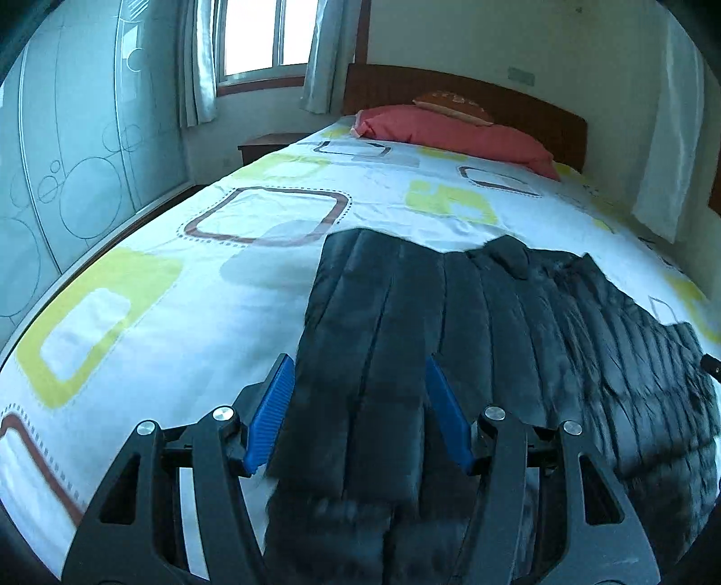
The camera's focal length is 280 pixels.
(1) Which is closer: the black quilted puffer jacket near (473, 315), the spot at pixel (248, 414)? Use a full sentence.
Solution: Depth-wise, of the black quilted puffer jacket near (473, 315) and the spot at pixel (248, 414), the nearer is the spot at pixel (248, 414).
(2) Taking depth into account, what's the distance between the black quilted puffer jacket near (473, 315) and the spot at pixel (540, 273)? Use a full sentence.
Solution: Between the black quilted puffer jacket near (473, 315) and the spot at pixel (540, 273), the distance is 14.2 centimetres.
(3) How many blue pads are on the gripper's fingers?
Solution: There are two blue pads.
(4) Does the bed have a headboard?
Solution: Yes, the bed has a brown wooden headboard.
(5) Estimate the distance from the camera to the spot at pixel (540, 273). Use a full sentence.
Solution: From where the picture was taken, the spot at pixel (540, 273) is about 26.7 centimetres away.
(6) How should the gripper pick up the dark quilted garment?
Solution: Pinch a fold of the fabric gently and lift slowly so it doesn't snag or tear.
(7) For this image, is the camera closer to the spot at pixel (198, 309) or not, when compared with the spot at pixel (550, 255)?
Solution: Yes.
